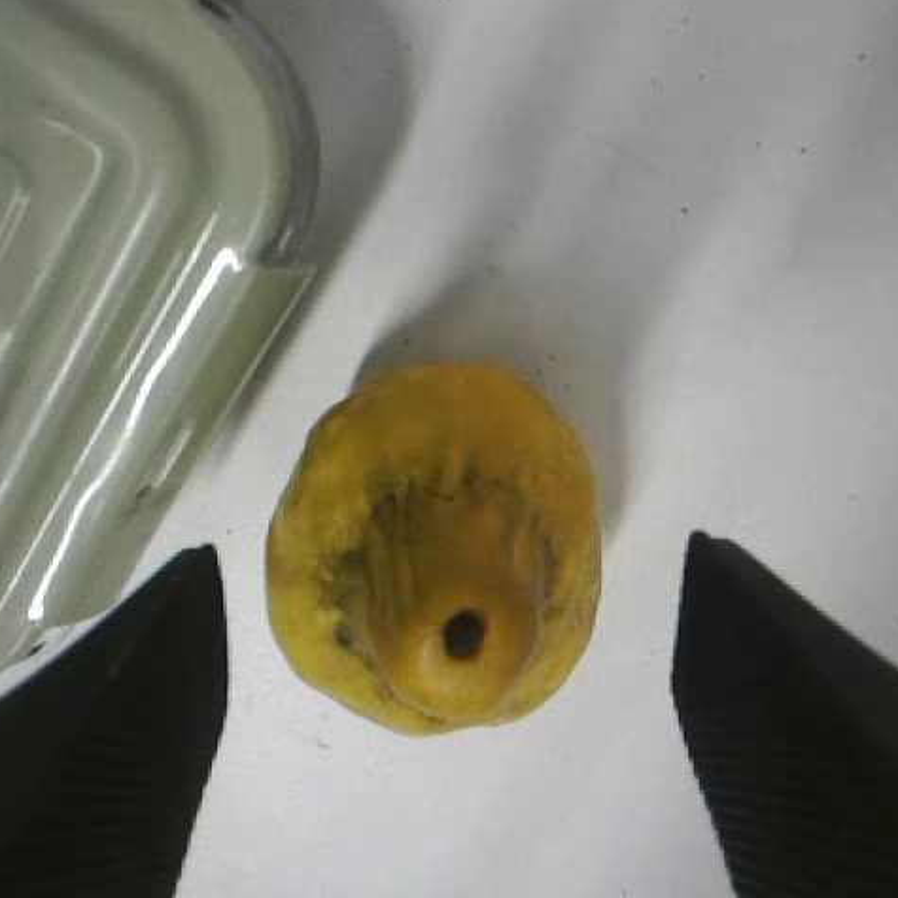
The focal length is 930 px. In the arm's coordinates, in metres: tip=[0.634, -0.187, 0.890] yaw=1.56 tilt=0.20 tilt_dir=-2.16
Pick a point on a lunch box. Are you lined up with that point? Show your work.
Lunch box: at (21, 275)
Going straight down, the gripper lands at: (459, 570)
Gap right in the image ≈ -0.075 m
Gap up in the image ≈ 0.035 m
Image right, in the arm's axes = (cos(yaw), sin(yaw)) = (cos(1.56), sin(1.56)) = (0.011, 1.000)
Image up, in the arm's axes = (-sin(yaw), cos(yaw)) = (-1.000, 0.011)
Move = gap right * image right + gap up * image up = -0.075 * (0.011, 1.000) + 0.035 * (-1.000, 0.011) = (-0.036, -0.075) m
New position = tip + move = (0.634, -0.187) + (-0.036, -0.075) = (0.598, -0.262) m
Distance to move = sqrt((-0.036)^2 + (-0.075)^2) = 0.083 m
Lined up (within 0.02 m)? 0.083 >= 0.02, so no
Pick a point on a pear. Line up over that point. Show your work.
Pear: at (437, 539)
Going straight down, the gripper lands at: (459, 570)
Gap right in the image ≈ -0.004 m
Gap up in the image ≈ 0.001 m
Image right, in the arm's axes = (cos(yaw), sin(yaw)) = (cos(1.56), sin(1.56)) = (0.011, 1.000)
Image up, in the arm's axes = (-sin(yaw), cos(yaw)) = (-1.000, 0.011)
Move = gap right * image right + gap up * image up = -0.004 * (0.011, 1.000) + 0.001 * (-1.000, 0.011) = (-0.001, -0.004) m
New position = tip + move = (0.634, -0.187) + (-0.001, -0.004) = (0.633, -0.191) m
Distance to move = sqrt((-0.001)^2 + (-0.004)^2) = 0.004 m
Lined up before moving (within 0.02 m)? 0.004 < 0.02, so yes
